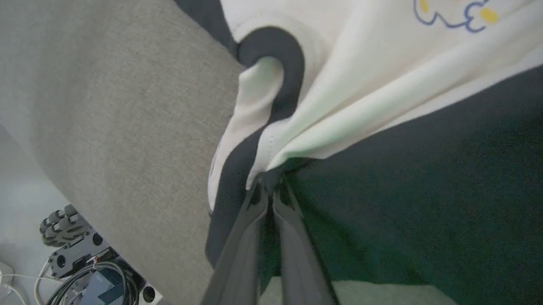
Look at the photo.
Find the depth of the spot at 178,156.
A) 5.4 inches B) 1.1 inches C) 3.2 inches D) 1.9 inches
A
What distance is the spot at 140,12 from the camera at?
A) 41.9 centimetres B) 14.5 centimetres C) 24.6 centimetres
B
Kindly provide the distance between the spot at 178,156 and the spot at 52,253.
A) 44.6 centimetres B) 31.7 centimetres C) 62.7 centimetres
A
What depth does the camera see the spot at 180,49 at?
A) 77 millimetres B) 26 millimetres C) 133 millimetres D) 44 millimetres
C
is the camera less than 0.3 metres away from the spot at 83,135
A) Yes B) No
A
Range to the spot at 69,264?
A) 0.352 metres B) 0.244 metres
A
